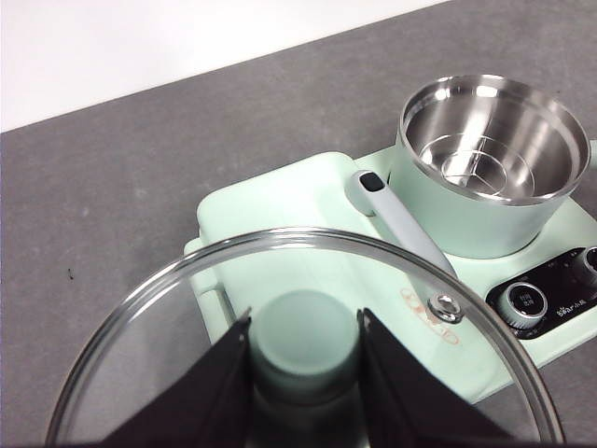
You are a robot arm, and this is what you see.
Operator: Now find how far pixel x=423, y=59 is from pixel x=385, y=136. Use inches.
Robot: About 7.6 inches.
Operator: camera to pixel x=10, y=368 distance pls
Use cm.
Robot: About 39.4 centimetres.
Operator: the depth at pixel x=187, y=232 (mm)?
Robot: About 484 millimetres.
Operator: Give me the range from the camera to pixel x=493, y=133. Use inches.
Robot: About 16.7 inches.
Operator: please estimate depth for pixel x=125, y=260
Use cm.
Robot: About 46.2 centimetres.
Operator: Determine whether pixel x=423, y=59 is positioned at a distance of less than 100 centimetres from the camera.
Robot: Yes.
